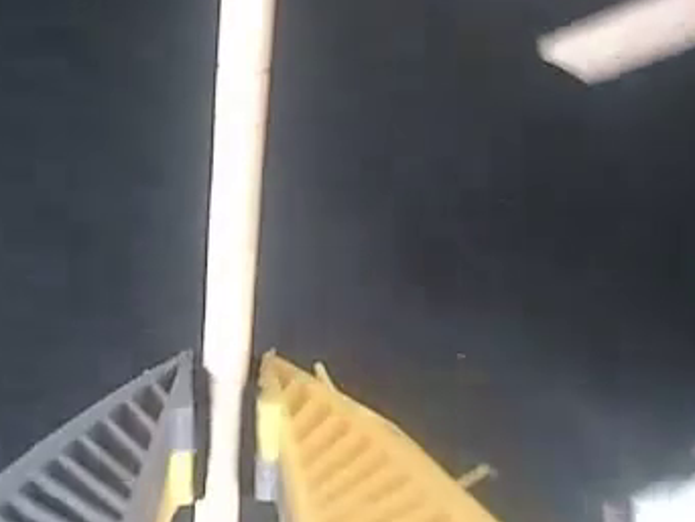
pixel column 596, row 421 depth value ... 23 cm
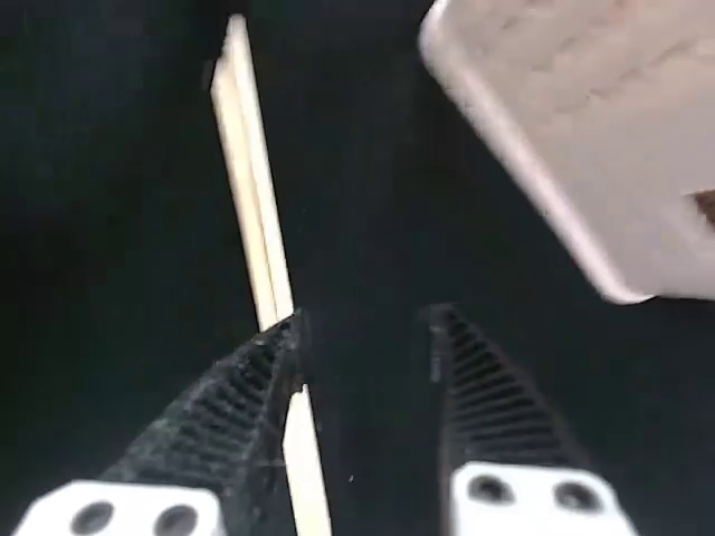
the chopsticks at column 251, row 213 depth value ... 17 cm
